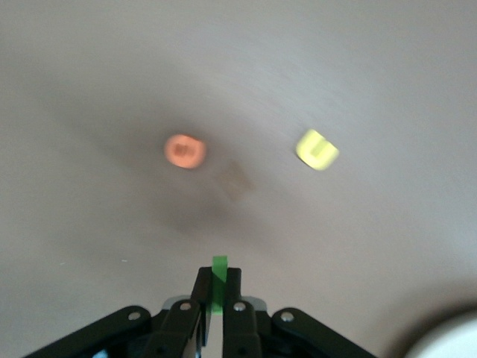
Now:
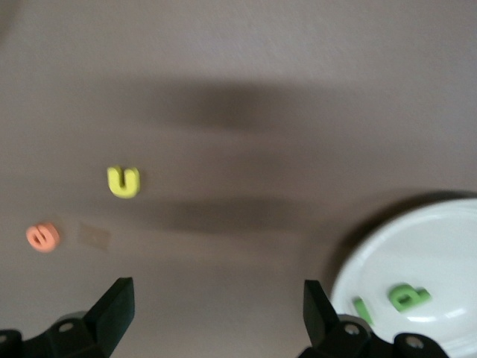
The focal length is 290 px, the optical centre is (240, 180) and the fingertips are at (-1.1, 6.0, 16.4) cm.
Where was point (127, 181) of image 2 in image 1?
[324, 154]
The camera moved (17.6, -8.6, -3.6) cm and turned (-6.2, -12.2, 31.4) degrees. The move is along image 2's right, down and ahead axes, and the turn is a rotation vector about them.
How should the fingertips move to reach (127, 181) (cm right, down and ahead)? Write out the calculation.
Match in image 1: (324, 154)
Lens distortion: small
Without the rotation = (324, 154) rotated by (6.2, 12.2, -31.4) degrees = (358, 58)
Disparity in x = 358 - 127 = 231 px
Pixels from centre = 358 - 240 = 118 px
Depth = (focal length * move right - pixels from centre * move ahead) / disparity = (290 * 17.6 - 118 * (-3.6)) / 231 = (5104 - (-424.8)) / 231 = 5528.8 / 231 = 23.9 cm
Right of the camera = (x - centre x) * depth / focal length = (127 - 240) * 23.9 / 290 = -9.3 cm
Down from the camera = (y - centre y) * depth / focal length = (181 - 180) * 23.9 / 290 = 0.1 cm
Offset = (right, down, depth) - fingertips = (-9.3, 0.1, 23.9) - (-1.1, 6.0, 16.4) = (-8.2, -5.9, 7.5) cm
Would the fingertips close on that exact spot? no
